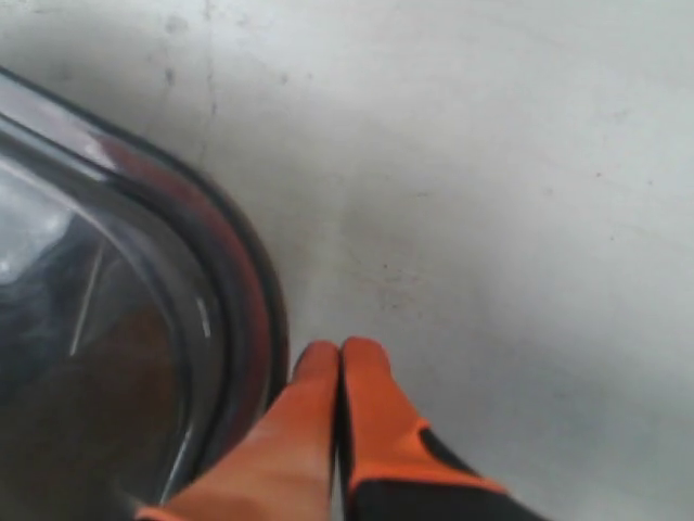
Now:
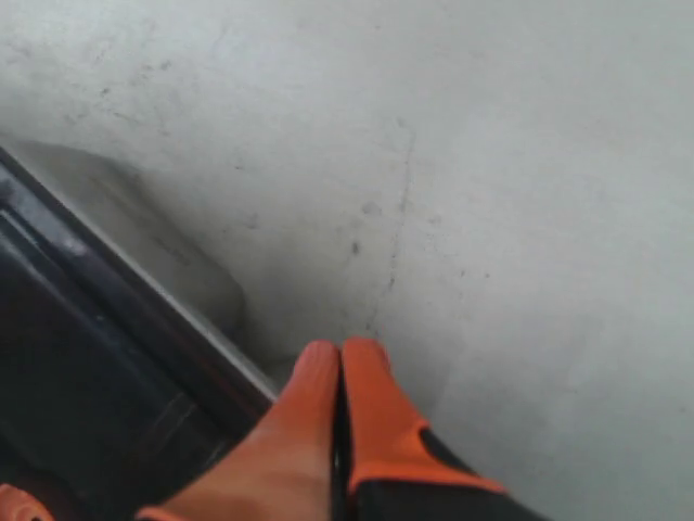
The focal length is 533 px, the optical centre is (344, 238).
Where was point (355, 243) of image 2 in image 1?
[168, 71]
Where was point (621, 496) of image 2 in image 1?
[496, 311]
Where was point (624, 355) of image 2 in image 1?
[471, 138]
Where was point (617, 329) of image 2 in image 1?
[460, 107]
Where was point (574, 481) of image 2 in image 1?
[441, 302]
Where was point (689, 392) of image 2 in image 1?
[552, 167]
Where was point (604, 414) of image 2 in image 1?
[461, 215]
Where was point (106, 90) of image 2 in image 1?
out of view
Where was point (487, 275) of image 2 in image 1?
[310, 75]
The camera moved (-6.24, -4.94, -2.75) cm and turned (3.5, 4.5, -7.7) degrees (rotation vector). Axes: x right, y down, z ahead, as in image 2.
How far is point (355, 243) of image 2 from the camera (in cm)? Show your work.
Same point in image 1: (168, 71)
Lens distortion: small
With the camera's turn undone = (168, 71) rotated by (-3.5, -4.5, 7.7) degrees = (146, 77)
Parallax in x = 146 - 355 = -209 px
Pixels from centre = 146 - 344 = -198 px
Depth = (focal length · move right - pixels from centre · move ahead) / parallax = (533 · (-6.24) - (-198) · (-2.75)) / (-209) = (-3325.92 - 544.5) / (-209) = -3870.42 / (-209) = 18.5 cm
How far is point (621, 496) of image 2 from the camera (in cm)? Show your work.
Same point in image 1: (496, 311)
Lens distortion: small
With the camera's turn undone = (496, 311) rotated by (-3.5, -4.5, 7.7) degrees = (440, 360)
Parallax in x = 440 - 621 = -181 px
Pixels from centre = 440 - 344 = 96 px
Depth = (focal length · move right - pixels from centre · move ahead) / parallax = (533 · (-6.24) - 96 · (-2.75)) / (-181) = (-3325.92 - (-264)) / (-181) = -3061.92 / (-181) = 16.9 cm
